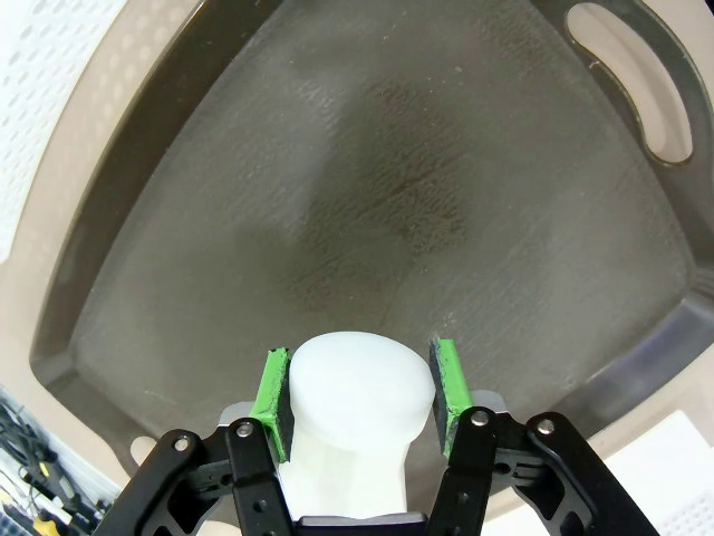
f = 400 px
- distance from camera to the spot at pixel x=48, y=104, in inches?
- Roughly 5.9 inches.
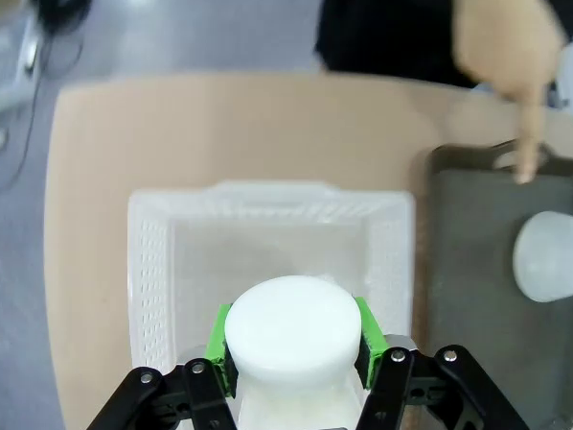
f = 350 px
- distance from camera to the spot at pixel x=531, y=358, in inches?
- Roughly 12.9 inches.
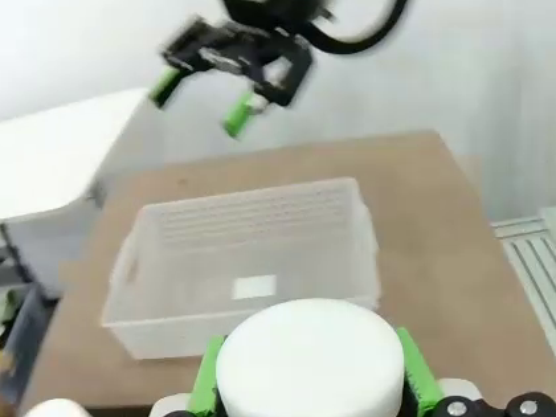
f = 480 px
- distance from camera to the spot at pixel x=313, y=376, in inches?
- Roughly 4.5 inches.
